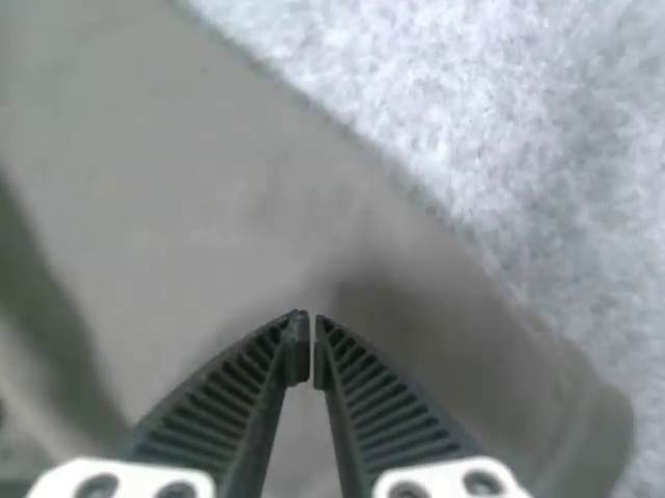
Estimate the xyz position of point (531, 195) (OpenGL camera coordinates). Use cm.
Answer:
(5.9, 1.7, -14.8)

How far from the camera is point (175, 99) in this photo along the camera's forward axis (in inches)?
5.28

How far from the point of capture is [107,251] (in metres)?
0.139

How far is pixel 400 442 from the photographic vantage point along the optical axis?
85 millimetres

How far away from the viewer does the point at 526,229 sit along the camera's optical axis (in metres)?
0.149

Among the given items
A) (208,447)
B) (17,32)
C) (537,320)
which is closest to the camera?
(208,447)

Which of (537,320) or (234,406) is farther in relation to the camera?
(537,320)

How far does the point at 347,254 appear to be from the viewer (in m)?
0.146

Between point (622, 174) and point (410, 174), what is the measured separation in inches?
2.70

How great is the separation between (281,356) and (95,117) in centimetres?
8.6

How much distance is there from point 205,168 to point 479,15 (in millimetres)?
93

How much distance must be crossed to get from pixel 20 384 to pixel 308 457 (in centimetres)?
8.9

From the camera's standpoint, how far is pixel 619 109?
14.7 centimetres

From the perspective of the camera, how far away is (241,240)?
0.465 ft

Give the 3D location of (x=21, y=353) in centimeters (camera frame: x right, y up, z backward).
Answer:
(-9.2, -3.0, -13.4)

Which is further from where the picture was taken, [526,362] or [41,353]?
[526,362]

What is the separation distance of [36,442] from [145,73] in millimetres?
111

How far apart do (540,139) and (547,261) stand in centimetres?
3.9

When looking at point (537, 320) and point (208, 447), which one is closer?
point (208, 447)

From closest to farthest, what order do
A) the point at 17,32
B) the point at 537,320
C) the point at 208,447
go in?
the point at 208,447
the point at 17,32
the point at 537,320

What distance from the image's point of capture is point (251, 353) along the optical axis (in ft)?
0.371

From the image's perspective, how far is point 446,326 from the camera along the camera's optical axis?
0.152 m

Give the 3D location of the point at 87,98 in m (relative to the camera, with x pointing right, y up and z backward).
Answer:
(-0.071, 0.043, -0.132)
